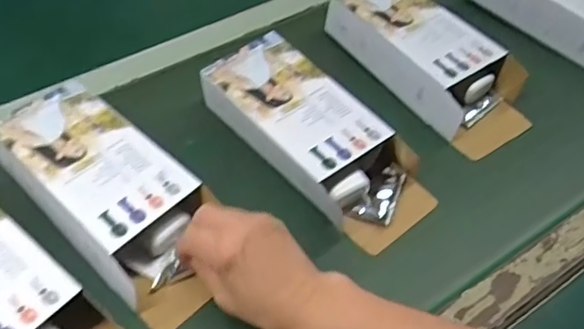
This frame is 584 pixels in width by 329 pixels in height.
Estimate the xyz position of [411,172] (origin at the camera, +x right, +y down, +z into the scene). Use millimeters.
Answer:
(120, 8, 572)

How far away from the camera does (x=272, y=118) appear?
1.800ft

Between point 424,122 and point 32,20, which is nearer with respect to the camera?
point 424,122

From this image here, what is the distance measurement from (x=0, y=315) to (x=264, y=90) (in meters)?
0.306

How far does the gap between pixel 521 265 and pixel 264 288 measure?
249mm

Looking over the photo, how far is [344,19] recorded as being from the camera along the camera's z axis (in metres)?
0.667

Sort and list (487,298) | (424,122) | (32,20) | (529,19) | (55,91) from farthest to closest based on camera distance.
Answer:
(32,20)
(529,19)
(424,122)
(55,91)
(487,298)

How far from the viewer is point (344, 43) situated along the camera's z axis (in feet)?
2.242

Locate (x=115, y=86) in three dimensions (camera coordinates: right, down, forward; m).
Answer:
(-0.199, -0.088, 0.638)

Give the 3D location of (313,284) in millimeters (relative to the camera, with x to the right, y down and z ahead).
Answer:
(16, 89, 419)

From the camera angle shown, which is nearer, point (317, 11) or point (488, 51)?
point (488, 51)

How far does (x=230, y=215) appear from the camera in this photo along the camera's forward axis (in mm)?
438

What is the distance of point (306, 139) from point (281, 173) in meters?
0.050

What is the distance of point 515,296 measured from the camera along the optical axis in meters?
0.496

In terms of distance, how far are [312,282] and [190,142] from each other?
0.803ft

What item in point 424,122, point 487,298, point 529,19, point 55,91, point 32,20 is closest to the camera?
point 487,298

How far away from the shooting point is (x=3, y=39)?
1.000 metres

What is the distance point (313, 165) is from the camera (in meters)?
0.514

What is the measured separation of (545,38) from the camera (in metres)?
0.709

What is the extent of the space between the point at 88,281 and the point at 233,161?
0.184m

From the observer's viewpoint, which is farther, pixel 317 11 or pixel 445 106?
pixel 317 11

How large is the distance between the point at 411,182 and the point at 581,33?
29.2cm

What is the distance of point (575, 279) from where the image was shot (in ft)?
1.688
